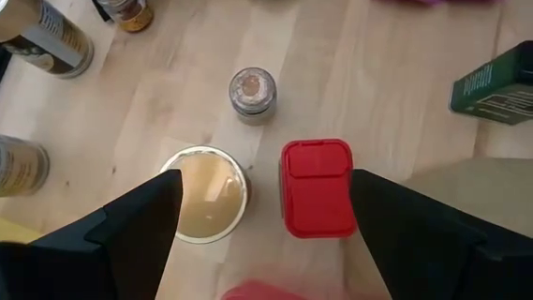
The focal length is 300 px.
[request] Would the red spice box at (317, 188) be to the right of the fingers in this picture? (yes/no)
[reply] Yes.
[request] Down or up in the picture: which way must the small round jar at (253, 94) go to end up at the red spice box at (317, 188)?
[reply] down
